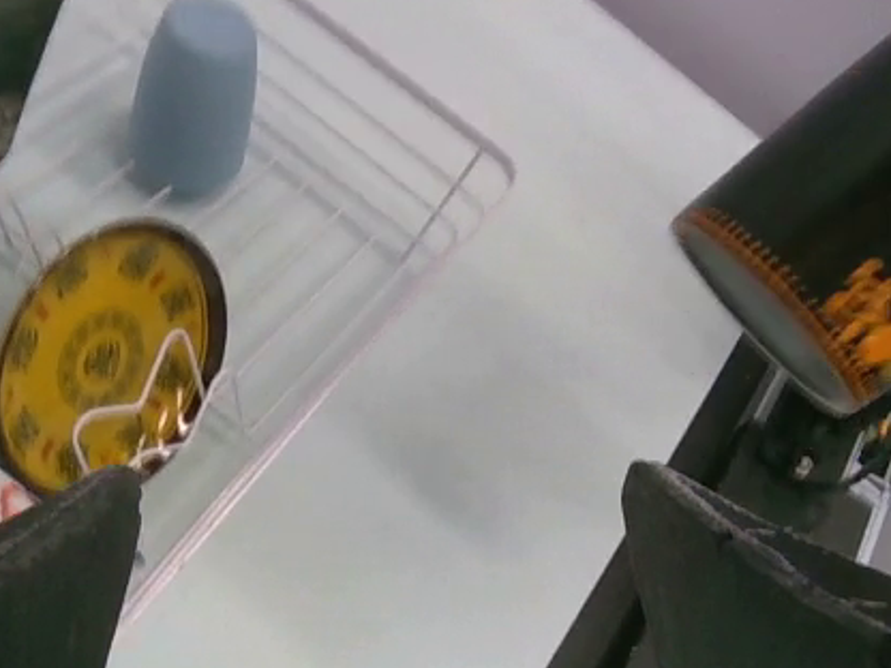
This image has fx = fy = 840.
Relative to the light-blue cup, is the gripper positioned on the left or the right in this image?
Right.
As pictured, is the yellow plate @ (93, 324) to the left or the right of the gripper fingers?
Left.
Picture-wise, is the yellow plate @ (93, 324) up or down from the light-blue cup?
Down.
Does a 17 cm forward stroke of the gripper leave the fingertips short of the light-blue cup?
Yes.
